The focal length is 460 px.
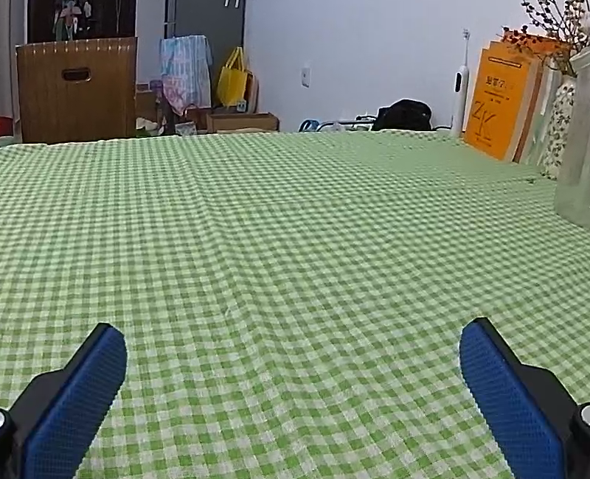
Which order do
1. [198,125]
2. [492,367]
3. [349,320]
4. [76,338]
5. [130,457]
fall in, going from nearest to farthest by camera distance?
[492,367], [130,457], [76,338], [349,320], [198,125]

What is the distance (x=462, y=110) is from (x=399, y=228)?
1.885ft

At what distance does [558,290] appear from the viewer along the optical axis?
0.383m

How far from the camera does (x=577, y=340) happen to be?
0.315 m

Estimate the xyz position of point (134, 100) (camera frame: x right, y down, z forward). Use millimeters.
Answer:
(-491, -417, 1280)

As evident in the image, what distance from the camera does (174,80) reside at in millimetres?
2686

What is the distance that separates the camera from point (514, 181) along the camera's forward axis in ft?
2.264

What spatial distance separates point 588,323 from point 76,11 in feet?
16.472

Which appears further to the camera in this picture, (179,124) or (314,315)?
(179,124)

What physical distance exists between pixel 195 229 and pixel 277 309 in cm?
15.8

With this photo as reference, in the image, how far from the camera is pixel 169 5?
9.242ft

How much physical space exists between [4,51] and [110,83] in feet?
10.103

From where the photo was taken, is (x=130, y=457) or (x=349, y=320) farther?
(x=349, y=320)

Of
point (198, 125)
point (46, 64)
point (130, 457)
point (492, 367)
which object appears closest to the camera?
point (492, 367)

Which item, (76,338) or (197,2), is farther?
(197,2)

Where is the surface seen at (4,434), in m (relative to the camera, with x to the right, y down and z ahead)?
(-0.054, 0.038, 0.067)

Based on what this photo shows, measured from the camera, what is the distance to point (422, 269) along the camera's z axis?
412 millimetres

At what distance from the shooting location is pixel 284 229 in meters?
0.475

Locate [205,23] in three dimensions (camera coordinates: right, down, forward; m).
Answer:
(-0.634, -1.508, 2.890)

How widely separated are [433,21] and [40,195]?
112.1 cm

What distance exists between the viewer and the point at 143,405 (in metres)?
0.246

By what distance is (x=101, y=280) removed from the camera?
362 millimetres

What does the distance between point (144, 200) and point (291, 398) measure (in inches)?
13.47
